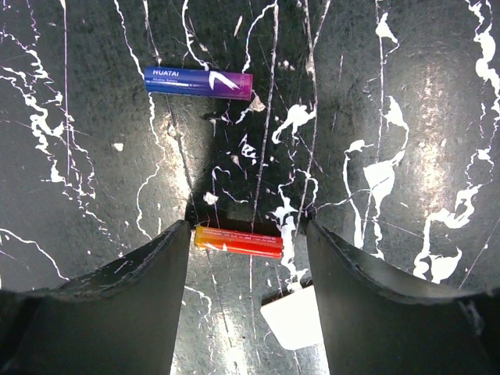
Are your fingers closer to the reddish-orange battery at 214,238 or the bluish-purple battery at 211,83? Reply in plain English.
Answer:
It's the reddish-orange battery.
